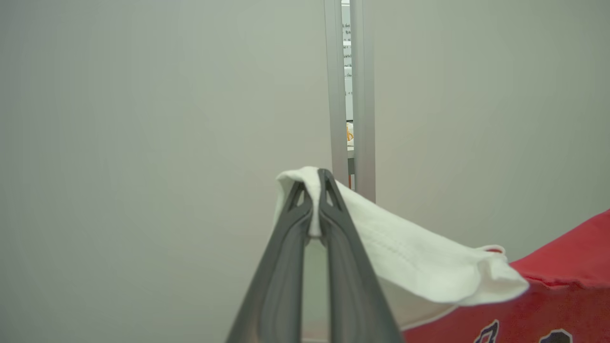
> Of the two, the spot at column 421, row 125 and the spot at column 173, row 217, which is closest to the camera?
The spot at column 173, row 217.
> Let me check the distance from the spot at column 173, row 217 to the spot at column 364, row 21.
Approximately 0.471 m.
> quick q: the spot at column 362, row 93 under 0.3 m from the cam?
No.
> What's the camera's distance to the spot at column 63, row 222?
Approximately 0.347 m.
